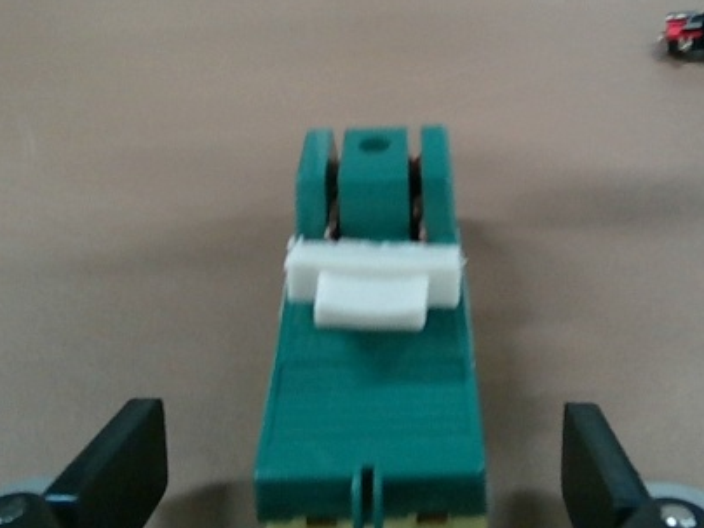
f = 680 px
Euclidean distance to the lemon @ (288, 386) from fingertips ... Not found.
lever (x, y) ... (372, 281)
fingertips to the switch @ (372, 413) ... 4 cm.
